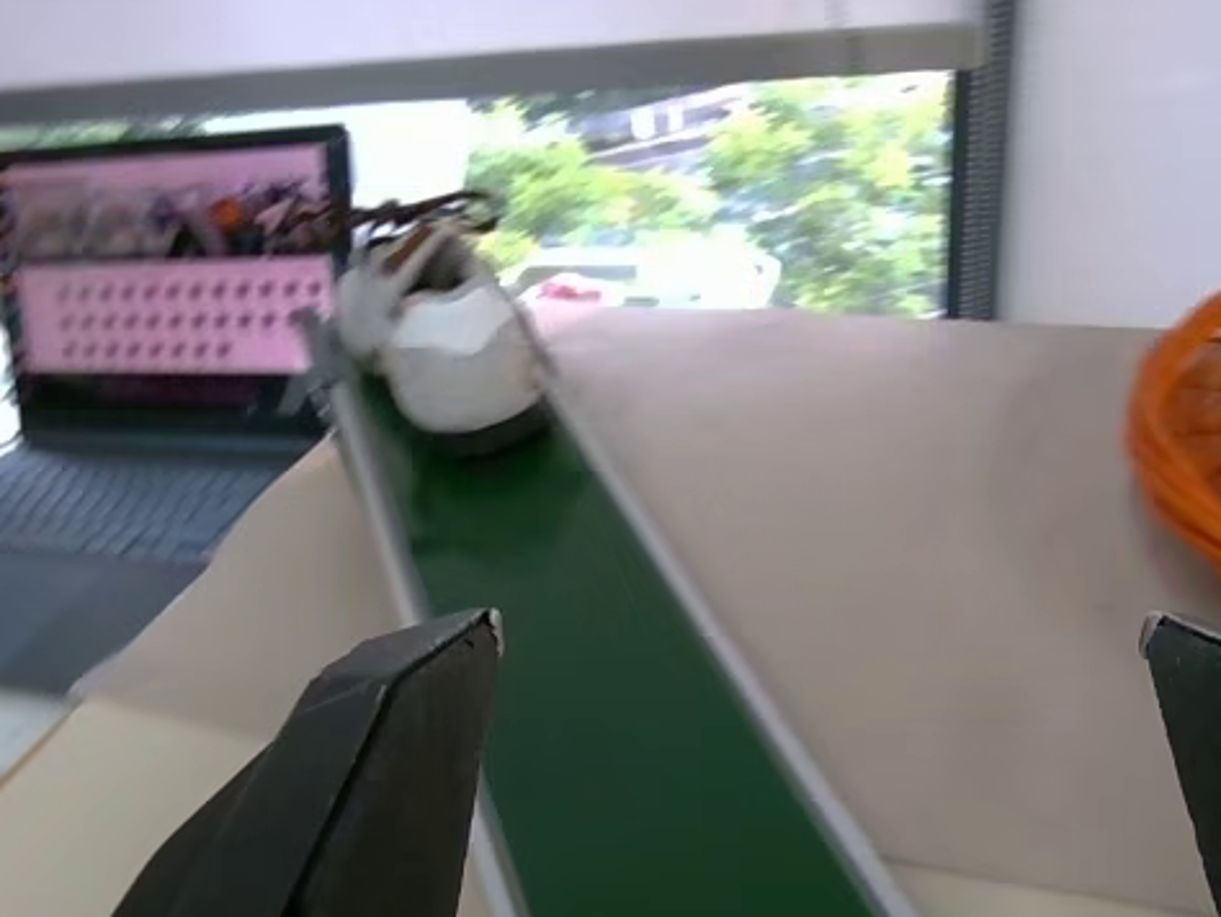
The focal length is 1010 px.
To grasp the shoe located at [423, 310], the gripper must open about 6.4 cm.
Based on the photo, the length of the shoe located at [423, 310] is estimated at 10.6 cm.
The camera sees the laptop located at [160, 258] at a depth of 78.0 cm.
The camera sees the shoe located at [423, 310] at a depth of 41.7 cm.
